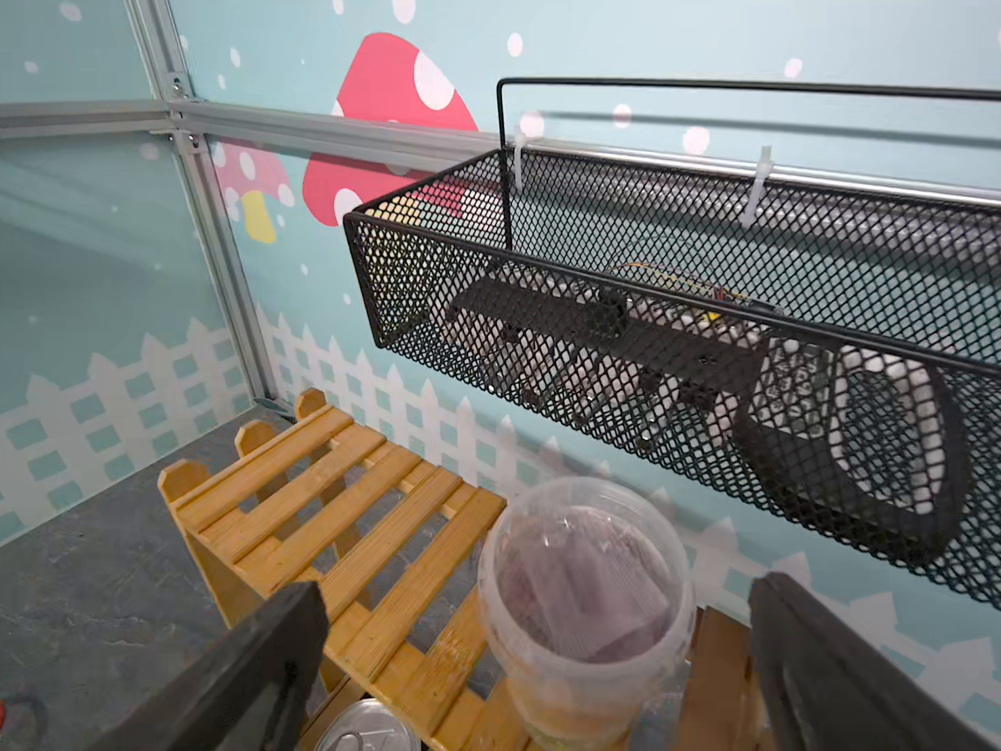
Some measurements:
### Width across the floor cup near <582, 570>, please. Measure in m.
Approximately 0.066 m.

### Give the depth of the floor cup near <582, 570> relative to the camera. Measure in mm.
Approximately 149 mm.

